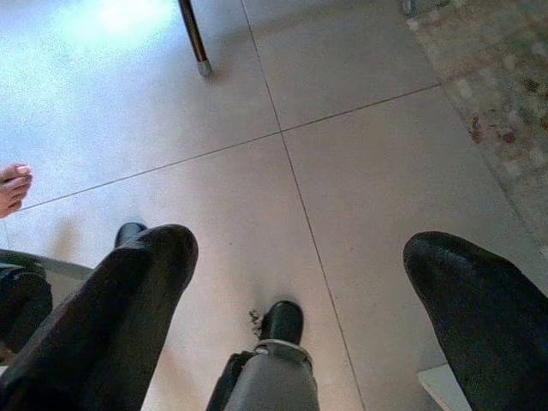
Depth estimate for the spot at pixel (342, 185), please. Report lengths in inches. It's roughly 25.2 in from the lens.
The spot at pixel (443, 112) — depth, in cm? I'd estimate 65.1 cm.
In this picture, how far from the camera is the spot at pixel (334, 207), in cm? That's 63.6 cm.
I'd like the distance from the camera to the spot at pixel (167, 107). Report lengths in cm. The depth is 67.2 cm.
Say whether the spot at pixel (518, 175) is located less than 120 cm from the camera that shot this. Yes
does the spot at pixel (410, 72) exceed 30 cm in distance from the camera Yes
